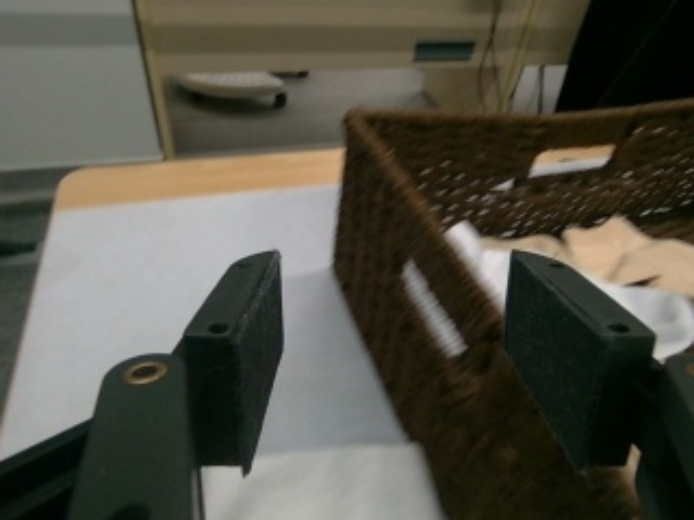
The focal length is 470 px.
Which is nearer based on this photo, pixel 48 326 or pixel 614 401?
pixel 614 401

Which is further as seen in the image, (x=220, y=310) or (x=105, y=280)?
(x=105, y=280)

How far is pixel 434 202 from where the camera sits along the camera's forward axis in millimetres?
337

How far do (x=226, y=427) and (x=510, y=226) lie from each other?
341mm

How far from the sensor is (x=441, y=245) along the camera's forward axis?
19.3cm

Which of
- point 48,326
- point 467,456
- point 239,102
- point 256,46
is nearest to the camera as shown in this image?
point 467,456

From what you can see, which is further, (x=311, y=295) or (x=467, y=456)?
(x=311, y=295)

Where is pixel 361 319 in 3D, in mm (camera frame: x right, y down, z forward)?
(9, 38, 298)

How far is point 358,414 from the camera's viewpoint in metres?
0.265

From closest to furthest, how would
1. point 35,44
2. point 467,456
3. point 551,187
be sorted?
point 467,456 → point 551,187 → point 35,44

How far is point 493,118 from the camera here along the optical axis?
31.1cm

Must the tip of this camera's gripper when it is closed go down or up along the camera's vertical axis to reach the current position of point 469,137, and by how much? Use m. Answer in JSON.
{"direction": "up", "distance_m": 0.089}

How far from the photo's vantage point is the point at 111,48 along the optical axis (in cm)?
121.6

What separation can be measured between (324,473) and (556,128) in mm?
276

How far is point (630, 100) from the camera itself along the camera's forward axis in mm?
1389

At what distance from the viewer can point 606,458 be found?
2.96 inches

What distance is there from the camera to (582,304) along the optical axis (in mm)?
79

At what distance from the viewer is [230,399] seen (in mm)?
73

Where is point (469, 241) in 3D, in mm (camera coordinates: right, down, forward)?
(79, -12, 306)

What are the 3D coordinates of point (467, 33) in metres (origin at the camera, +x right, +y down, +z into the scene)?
(0.390, -0.735, 1.521)

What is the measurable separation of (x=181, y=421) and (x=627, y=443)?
6.8 cm

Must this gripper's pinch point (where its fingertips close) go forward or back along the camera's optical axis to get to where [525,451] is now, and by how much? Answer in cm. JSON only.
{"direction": "forward", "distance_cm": 4.9}

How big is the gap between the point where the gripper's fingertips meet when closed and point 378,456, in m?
0.125

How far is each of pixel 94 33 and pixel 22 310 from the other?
0.708 m

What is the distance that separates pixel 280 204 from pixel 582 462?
35.3 centimetres

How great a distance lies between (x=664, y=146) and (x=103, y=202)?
471 mm

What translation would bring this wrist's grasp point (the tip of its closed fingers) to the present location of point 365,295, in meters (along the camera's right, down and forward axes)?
(0.002, 0.014, 0.172)
